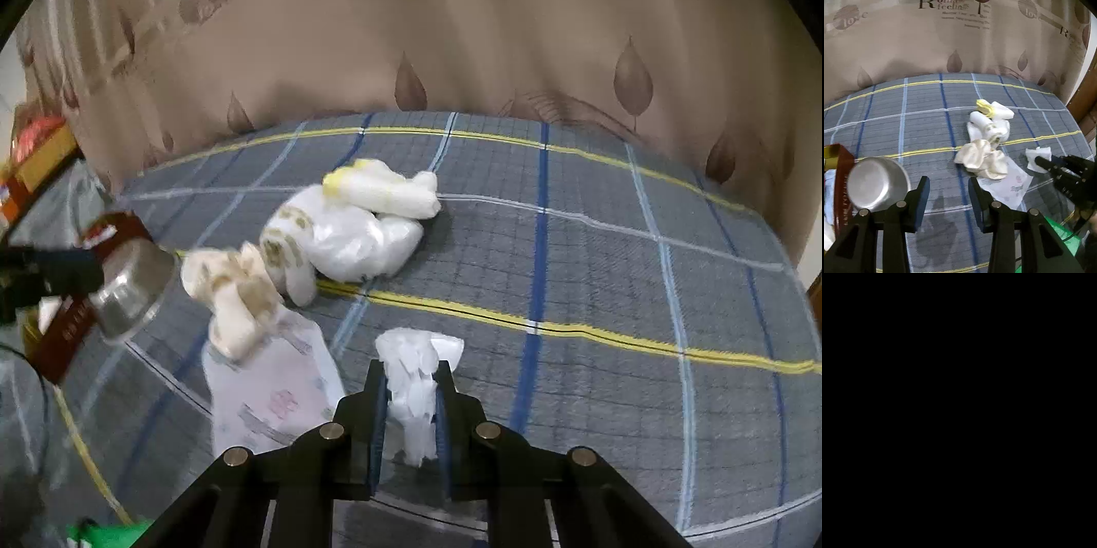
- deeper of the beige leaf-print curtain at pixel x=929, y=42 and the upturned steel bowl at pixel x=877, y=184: The beige leaf-print curtain.
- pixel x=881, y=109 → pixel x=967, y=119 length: 220 mm.
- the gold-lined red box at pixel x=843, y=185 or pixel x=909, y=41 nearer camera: The gold-lined red box at pixel x=843, y=185.
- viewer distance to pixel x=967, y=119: 294 mm.
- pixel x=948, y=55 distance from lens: 330 mm.
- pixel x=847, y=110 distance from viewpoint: 269 mm.
